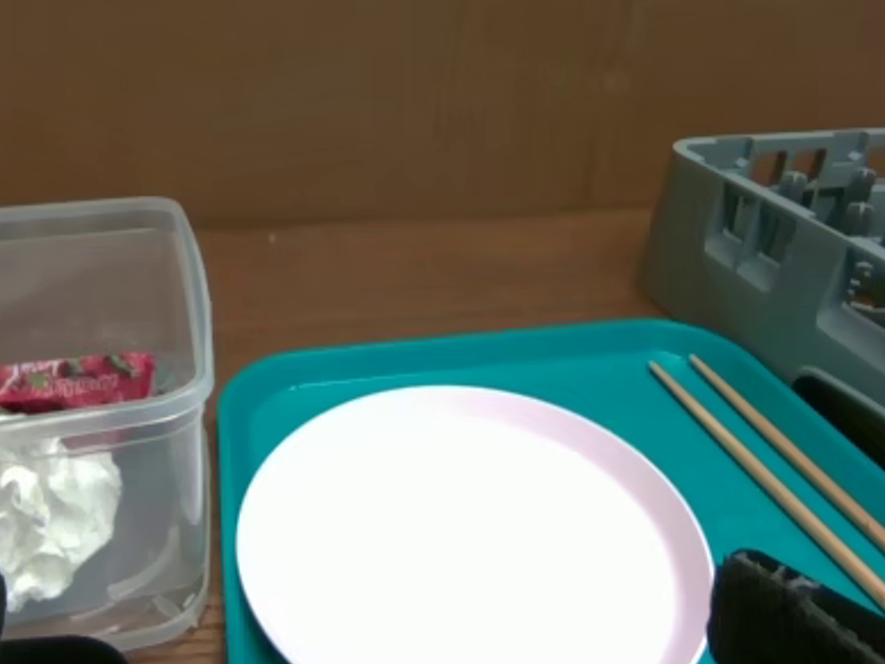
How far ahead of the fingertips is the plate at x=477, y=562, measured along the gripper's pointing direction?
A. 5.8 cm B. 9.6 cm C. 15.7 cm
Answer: C
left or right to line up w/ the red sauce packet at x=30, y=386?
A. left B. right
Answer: A
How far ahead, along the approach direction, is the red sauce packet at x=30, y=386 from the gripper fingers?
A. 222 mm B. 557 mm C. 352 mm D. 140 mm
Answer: A
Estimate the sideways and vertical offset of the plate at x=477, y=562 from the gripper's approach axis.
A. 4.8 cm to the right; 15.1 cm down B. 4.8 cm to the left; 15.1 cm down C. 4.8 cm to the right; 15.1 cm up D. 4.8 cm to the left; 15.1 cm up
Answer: A
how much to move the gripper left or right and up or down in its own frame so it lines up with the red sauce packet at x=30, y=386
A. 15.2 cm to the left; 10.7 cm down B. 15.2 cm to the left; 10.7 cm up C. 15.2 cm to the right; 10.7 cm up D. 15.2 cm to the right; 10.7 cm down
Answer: A
